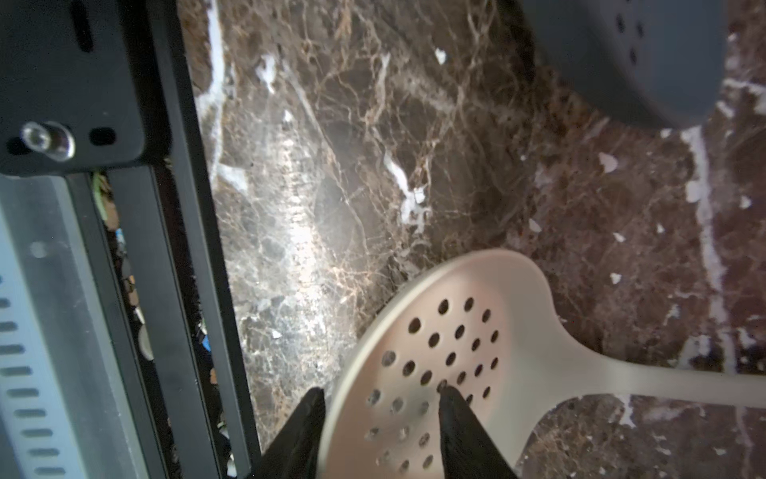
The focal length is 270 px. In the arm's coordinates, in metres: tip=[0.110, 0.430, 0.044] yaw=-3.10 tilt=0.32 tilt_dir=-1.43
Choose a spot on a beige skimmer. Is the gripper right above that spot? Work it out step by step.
Beige skimmer: at (447, 331)
Spot straight below the gripper: (381, 399)
Error right in the picture ≈ 0.023 m
Error up in the picture ≈ 0.023 m
Picture right, in the arm's axes = (cos(yaw), sin(yaw)) = (cos(-3.10), sin(-3.10)) = (-0.999, -0.042)
Picture up, in the arm's axes = (-sin(yaw), cos(yaw)) = (0.042, -0.999)
Move = error right · picture right + error up · picture up = 0.023 · (-0.999, -0.042) + 0.023 · (0.042, -0.999) = (-0.022, -0.024) m
Goal = tip + move = (0.110, 0.430) + (-0.022, -0.024) = (0.088, 0.406) m
Distance to move = √((-0.022)² + (-0.024)²) = 0.033 m
Lined up (within 0.02 m)? 0.033 ≥ 0.02, so no
